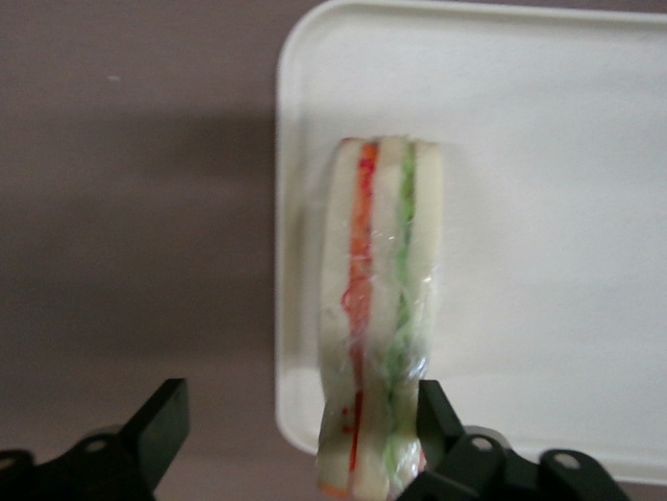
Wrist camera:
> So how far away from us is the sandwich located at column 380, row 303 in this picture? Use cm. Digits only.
14.9
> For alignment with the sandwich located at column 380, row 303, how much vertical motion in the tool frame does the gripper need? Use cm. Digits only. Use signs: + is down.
-3.7
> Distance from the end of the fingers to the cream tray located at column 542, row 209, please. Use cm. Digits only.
15.4
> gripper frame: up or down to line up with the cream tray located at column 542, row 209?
up
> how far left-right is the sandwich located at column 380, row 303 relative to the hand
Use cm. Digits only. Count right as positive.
2.8
